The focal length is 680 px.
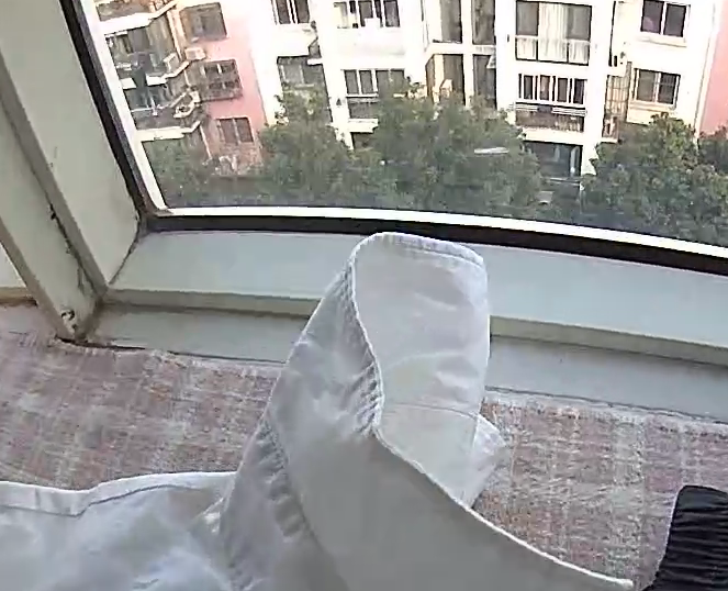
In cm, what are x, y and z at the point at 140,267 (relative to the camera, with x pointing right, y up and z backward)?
(-12.1, 1.9, -35.1)

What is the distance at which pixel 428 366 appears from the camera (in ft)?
0.63

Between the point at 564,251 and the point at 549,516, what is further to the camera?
the point at 564,251

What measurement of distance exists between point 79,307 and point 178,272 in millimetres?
56

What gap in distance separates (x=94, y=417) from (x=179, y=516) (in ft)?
0.32

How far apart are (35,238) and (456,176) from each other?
0.648 feet

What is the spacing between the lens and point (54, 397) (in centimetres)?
32.5

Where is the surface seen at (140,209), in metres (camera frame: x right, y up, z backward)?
(-0.118, 0.049, -0.341)

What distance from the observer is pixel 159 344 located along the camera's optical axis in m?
0.33

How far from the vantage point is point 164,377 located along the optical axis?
31.6cm

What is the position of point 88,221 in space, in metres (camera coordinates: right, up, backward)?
(-0.139, 0.042, -0.320)

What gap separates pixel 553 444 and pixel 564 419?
1.3 cm

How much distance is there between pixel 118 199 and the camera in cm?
32.9

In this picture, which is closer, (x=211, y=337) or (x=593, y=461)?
(x=593, y=461)

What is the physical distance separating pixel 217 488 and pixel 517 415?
0.395 feet

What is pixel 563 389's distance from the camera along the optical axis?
10.44 inches

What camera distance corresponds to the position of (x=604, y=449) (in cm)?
24.1

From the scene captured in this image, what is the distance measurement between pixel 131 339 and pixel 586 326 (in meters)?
0.23

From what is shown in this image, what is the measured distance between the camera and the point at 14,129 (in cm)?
27.4

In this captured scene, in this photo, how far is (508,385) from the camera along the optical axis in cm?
27.3

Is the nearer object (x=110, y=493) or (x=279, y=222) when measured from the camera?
(x=110, y=493)
